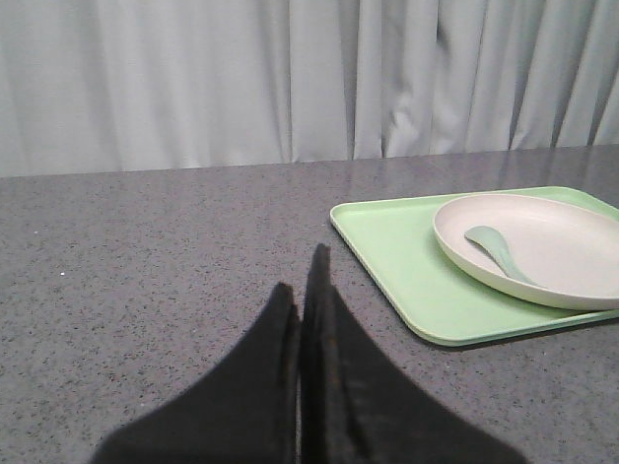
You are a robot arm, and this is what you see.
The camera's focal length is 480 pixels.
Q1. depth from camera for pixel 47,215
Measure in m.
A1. About 0.581 m

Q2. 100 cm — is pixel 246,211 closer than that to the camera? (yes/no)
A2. Yes

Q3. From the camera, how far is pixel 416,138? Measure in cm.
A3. About 83.9 cm

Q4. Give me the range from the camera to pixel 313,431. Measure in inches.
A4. About 3.4 in

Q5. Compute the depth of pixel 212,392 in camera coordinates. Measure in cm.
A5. About 7.2 cm

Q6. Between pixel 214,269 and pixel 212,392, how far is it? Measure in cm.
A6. About 42.5 cm

